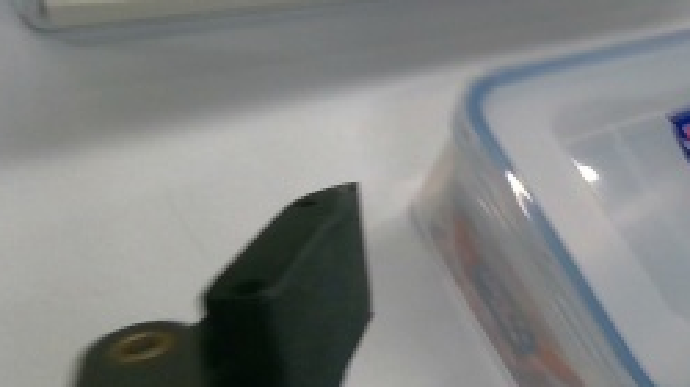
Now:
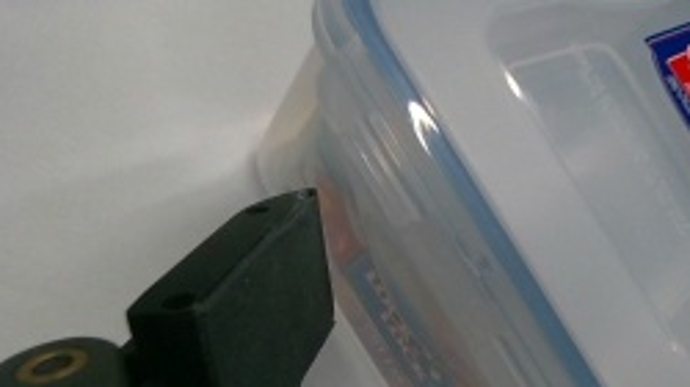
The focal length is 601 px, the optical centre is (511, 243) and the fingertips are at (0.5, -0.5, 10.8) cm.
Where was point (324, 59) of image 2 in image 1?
[457, 145]
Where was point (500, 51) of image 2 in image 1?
[560, 134]
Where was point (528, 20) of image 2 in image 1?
[580, 112]
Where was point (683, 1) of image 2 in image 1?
out of view
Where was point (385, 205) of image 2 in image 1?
[493, 231]
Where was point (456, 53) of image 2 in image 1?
[532, 138]
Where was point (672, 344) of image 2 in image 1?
[674, 314]
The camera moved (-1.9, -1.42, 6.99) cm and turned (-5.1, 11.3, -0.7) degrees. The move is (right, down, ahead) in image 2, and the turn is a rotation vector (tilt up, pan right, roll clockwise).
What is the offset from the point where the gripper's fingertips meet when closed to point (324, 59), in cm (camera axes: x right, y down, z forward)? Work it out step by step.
In image 1: (457, 145)
Lens distortion: small
Corrected for the turn = (457, 145) rotated by (5.1, -11.3, 0.7) degrees = (333, 83)
Shift in y = 83 - 59 = 24 px
Pixels from centre = 83 - 243 = -160 px
Depth = (focal length * move down - pixels from centre * move ahead) / shift = (601 * (-1.42) - (-160) * 6.99) / 24 = (-853.42 - (-1118.4)) / 24 = 264.98 / 24 = 11.0 cm
Right of the camera = (x - centre x) * depth / focal length = (324 - 511) * 11.0 / 601 = -3.4 cm
Down from the camera = (y - centre y) * depth / focal length = (59 - 243) * 11.0 / 601 = -3.4 cm
Offset = (right, down, depth) - fingertips = (-3.4, -3.4, 11.0) - (0.5, -0.5, 10.8) = (-3.9, -2.9, 0.2) cm
Between the fingers? no
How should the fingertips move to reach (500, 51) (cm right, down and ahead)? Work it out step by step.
In image 1: (560, 134)
Lens distortion: small
Corrected for the turn = (560, 134) rotated by (5.1, -11.3, 0.7) degrees = (442, 77)
Shift in x = 442 - 500 = -58 px
Pixels from centre = 442 - 511 = -69 px
Depth = (focal length * move right - pixels from centre * move ahead) / shift = (601 * (-1.9) - (-69) * 6.99) / (-58) = (-1141.9 - (-482.31)) / (-58) = -659.59 / (-58) = 11.4 cm
Right of the camera = (x - centre x) * depth / focal length = (500 - 511) * 11.4 / 601 = -0.2 cm
Down from the camera = (y - centre y) * depth / focal length = (51 - 243) * 11.4 / 601 = -3.6 cm
Offset = (right, down, depth) - fingertips = (-0.2, -3.6, 11.4) - (0.5, -0.5, 10.8) = (-0.7, -3.1, 0.6) cm
Between the fingers? no
